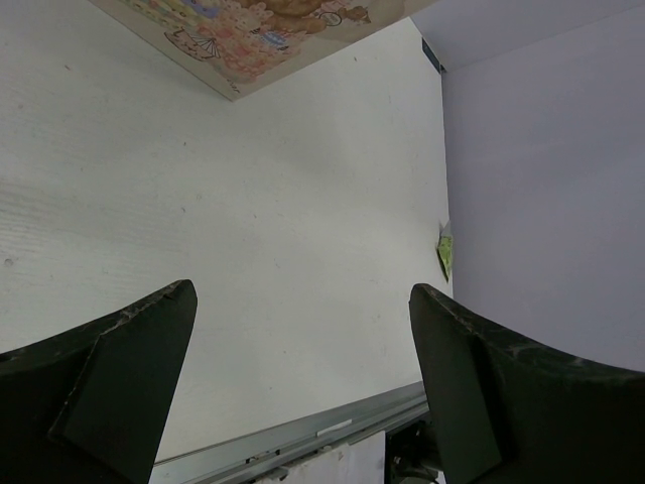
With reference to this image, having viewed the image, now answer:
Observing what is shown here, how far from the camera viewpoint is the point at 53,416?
0.071 m

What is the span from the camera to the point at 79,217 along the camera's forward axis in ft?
0.841

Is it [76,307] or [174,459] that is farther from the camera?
[174,459]

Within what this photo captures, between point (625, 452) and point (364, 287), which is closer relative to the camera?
point (625, 452)

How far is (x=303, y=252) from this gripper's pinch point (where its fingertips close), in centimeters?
29.1

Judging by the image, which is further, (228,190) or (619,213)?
(619,213)

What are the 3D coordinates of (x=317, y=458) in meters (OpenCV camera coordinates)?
(0.003, 0.226, 0.418)

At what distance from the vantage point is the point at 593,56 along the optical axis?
0.788 meters

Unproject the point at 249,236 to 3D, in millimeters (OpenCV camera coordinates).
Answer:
(-62, -9, 377)

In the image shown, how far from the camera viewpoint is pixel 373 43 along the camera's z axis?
63.7 cm

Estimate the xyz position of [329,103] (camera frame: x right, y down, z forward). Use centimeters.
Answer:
(1.9, -18.5, 51.3)

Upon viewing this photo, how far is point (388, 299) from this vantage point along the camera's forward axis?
592 mm

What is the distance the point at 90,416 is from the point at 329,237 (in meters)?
0.408

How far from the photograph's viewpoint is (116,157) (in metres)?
0.280

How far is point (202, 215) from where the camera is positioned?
1.100ft

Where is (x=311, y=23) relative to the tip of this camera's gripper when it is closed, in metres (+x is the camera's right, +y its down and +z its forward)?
(0.003, -0.165, 0.113)

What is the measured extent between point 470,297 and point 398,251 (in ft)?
1.059

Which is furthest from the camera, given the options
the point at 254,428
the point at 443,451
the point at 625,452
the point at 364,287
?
the point at 364,287

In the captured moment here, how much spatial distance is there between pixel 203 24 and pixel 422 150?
0.573 metres

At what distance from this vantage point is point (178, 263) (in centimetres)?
31.3

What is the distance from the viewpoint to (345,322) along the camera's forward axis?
0.494m

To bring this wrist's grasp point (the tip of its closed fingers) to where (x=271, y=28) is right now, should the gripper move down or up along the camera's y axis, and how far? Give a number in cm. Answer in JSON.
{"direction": "up", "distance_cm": 16.4}

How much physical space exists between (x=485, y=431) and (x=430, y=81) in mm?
892

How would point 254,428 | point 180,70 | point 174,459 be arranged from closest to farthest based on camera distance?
point 174,459 < point 180,70 < point 254,428

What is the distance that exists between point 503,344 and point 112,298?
256 mm

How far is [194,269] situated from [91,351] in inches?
9.68

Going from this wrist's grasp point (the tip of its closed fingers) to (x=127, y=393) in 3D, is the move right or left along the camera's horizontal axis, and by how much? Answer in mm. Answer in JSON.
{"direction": "left", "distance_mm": 42}
